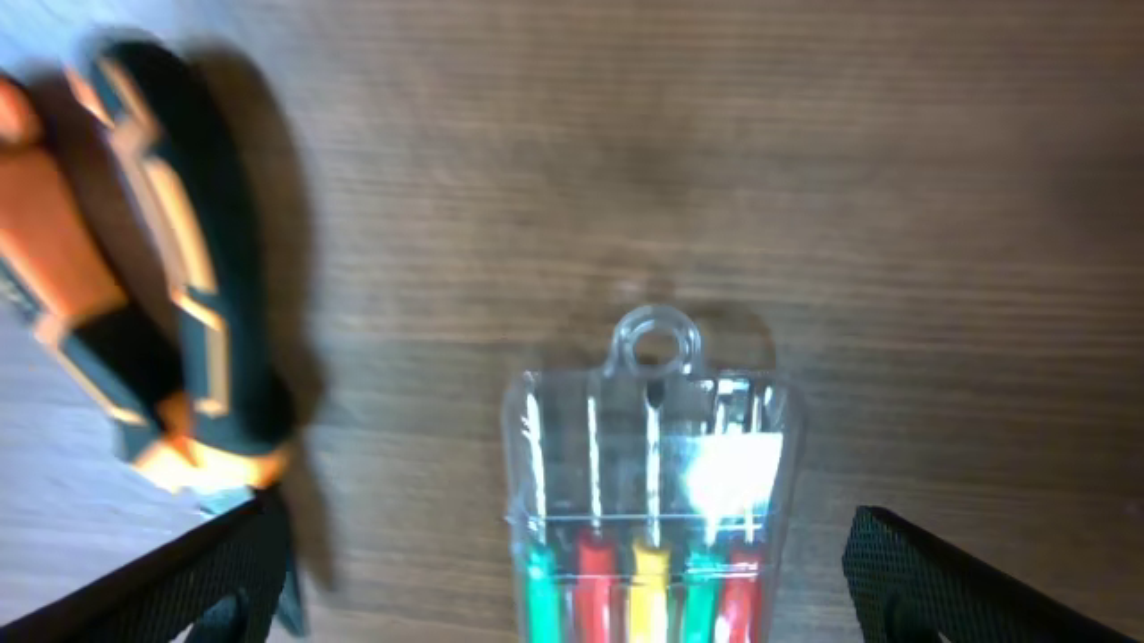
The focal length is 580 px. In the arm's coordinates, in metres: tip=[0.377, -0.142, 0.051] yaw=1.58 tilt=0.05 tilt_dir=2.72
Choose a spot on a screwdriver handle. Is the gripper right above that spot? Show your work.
Screwdriver handle: at (740, 608)
Where the gripper would land: (562, 364)
Error right in the picture ≈ 0.055 m
Error up in the picture ≈ -0.082 m
Picture right, in the arm's axes = (cos(yaw), sin(yaw)) = (cos(1.58), sin(1.58)) = (-0.009, 1.000)
Picture up, in the arm's axes = (-sin(yaw), cos(yaw)) = (-1.000, -0.009)
Move = error right · picture right + error up · picture up = 0.055 · (-0.009, 1.000) + (-0.082) · (-1.000, -0.009) = (0.082, 0.056) m
New position = tip + move = (0.377, -0.142) + (0.082, 0.056) = (0.459, -0.086) m
Length of the move = √(0.082² + 0.056²) = 0.099 m
Lined up (within 0.02 m)? 0.099 ≥ 0.02, so no
